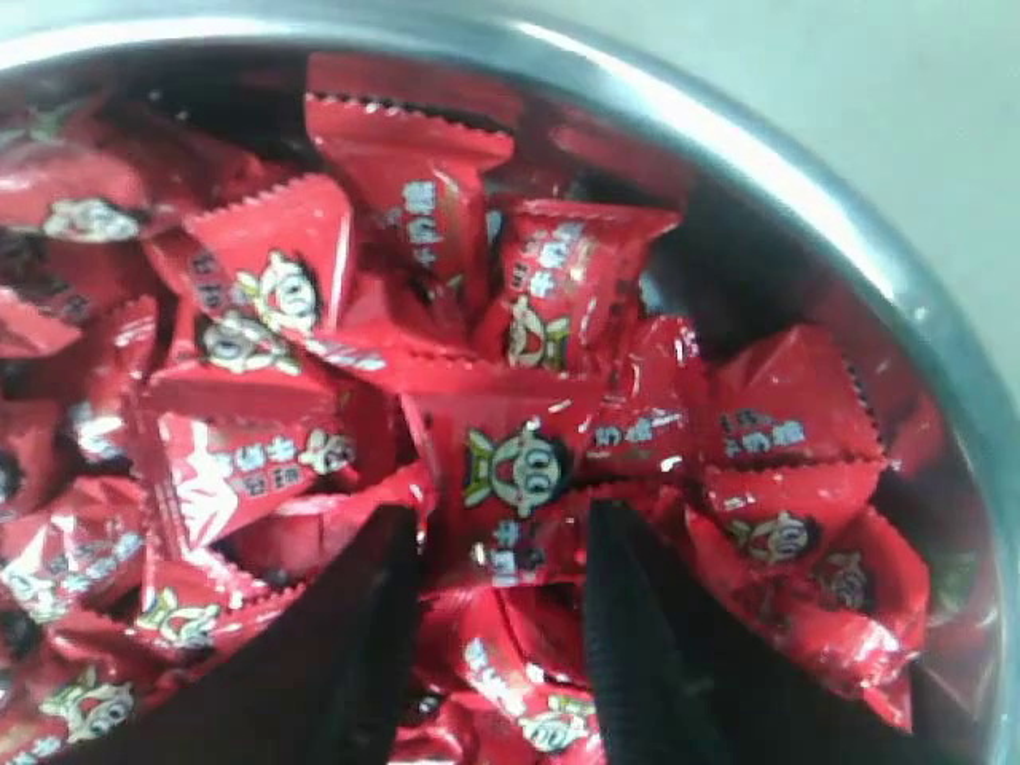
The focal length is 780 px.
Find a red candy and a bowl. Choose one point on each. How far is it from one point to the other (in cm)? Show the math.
Red candy: at (576, 255), depth ≈ 11.8 cm
Bowl: at (776, 246), depth ≈ 10.7 cm
Offset across the image ≈ 2.6 cm
Depth offset = 11.8 - 10.7 = 1.1 cm
Total distance = √(offset across the image² + depth offset²) = √(2.6² + 1.1²) = 2.8 cm
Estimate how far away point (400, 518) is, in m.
0.107
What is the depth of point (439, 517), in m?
0.119
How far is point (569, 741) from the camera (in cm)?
13.3
